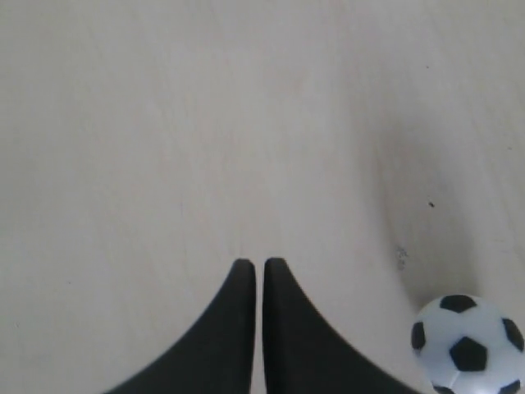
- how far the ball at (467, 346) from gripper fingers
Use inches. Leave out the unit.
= 2.6
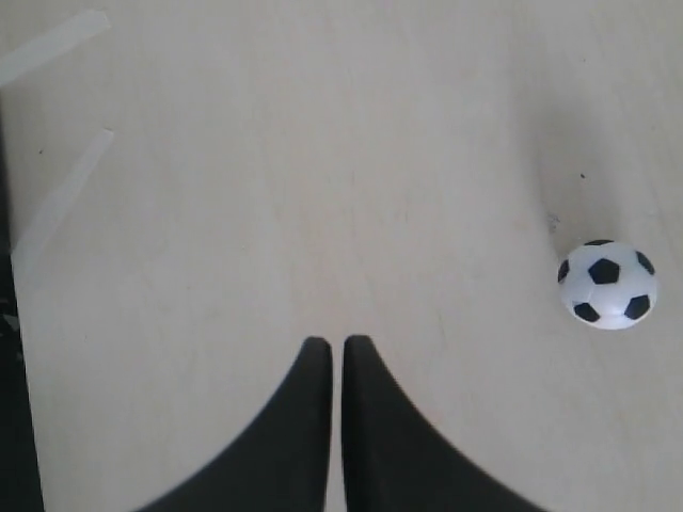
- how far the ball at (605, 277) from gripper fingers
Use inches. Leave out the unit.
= 4.8
